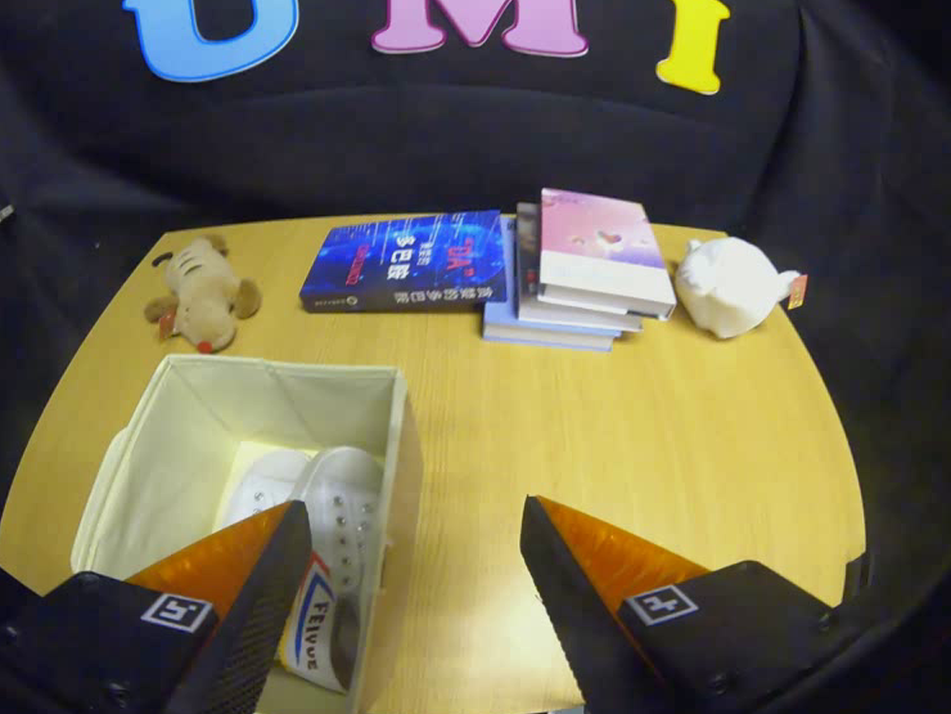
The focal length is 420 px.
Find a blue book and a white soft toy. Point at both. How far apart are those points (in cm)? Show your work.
Blue book: pixel (422, 261), depth ≈ 53.4 cm
White soft toy: pixel (730, 284), depth ≈ 42.6 cm
Difference in the image plane ≈ 39.5 cm
Depth difference = 53.4 − 42.6 = 10.8 cm
Distance = √(difference in the image plane² + depth difference²) = √(39.5² + 10.8²) = 40.9 cm
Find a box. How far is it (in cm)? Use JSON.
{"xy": [221, 407], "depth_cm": 35.2}
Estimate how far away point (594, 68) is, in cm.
54.3
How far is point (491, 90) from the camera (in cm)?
59.4
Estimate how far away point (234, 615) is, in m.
0.069
